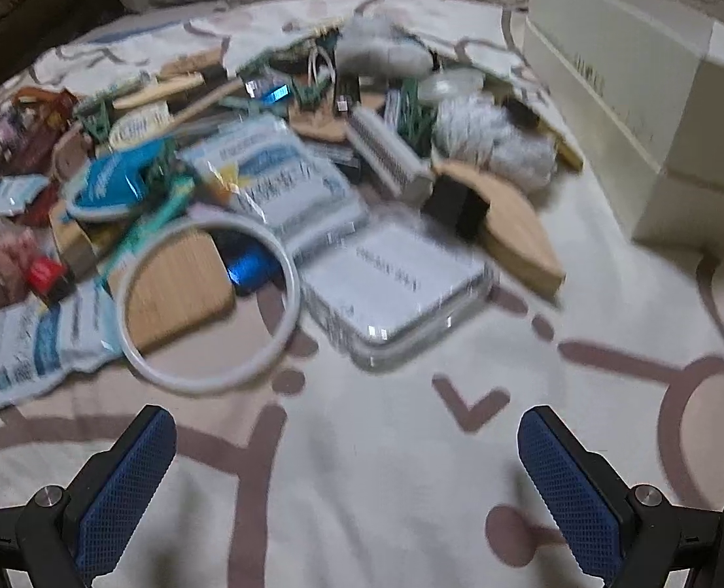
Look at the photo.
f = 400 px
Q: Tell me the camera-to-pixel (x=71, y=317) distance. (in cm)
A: Pixel (x=71, y=317) sits 15.7cm from the camera.
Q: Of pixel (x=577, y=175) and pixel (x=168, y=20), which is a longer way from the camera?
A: Between pixel (x=577, y=175) and pixel (x=168, y=20), the object deeper in the scene is pixel (x=168, y=20).
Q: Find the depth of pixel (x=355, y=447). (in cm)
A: Pixel (x=355, y=447) sits 12.8cm from the camera.
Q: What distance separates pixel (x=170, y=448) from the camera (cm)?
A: The distance between the lens and pixel (x=170, y=448) is 9.8cm.
